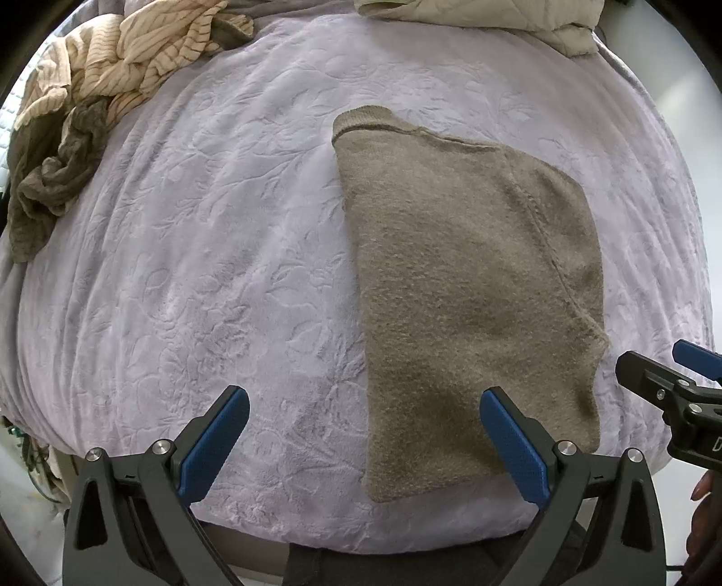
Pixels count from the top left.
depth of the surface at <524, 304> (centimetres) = 16.1
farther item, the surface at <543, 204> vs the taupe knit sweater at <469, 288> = surface at <543, 204>
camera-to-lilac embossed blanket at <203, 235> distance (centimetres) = 19.9
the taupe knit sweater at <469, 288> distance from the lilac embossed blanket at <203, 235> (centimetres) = 20.7
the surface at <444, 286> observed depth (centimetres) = 15.3
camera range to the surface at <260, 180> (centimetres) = 20.3
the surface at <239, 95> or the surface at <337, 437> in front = surface at <337, 437>
